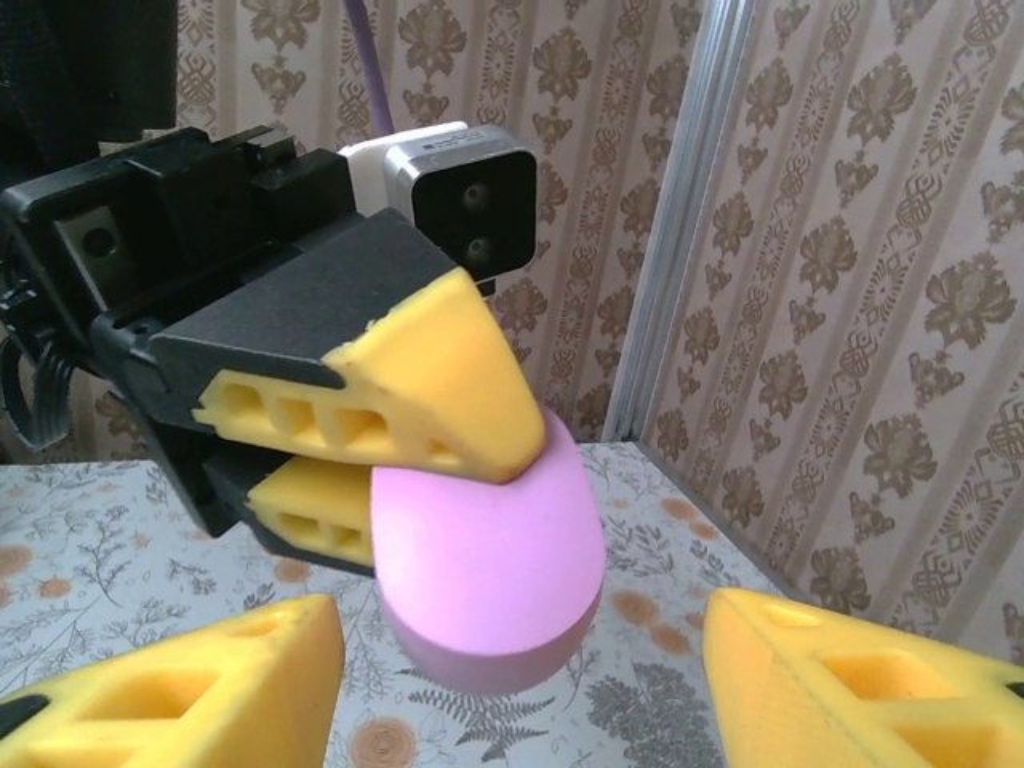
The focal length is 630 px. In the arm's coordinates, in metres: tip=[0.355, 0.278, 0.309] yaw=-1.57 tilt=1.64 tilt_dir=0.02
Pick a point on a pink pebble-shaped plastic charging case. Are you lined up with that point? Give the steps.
Pink pebble-shaped plastic charging case: at (482, 560)
Where the gripper would land if lowered straight down: (520, 638)
Offset right in the picture: about -0.007 m
Offset up in the picture: about 0.011 m
Picture right, in the arm's axes = (cos(yaw), sin(yaw)) = (cos(-1.57), sin(-1.57)) = (0.001, -1.000)
Picture up, in the arm's axes = (-sin(yaw), cos(yaw)) = (1.000, 0.001)
Move = offset right * picture right + offset up * picture up = -0.007 * (0.001, -1.000) + 0.011 * (1.000, 0.001) = (0.011, 0.007) m
Target = tip + move = (0.355, 0.278) + (0.011, 0.007) = (0.366, 0.285) m
Length of the move = sqrt(0.011^2 + 0.007^2) = 0.013 m
Lined up (within 0.02 m)? 0.013 < 0.02, so yes
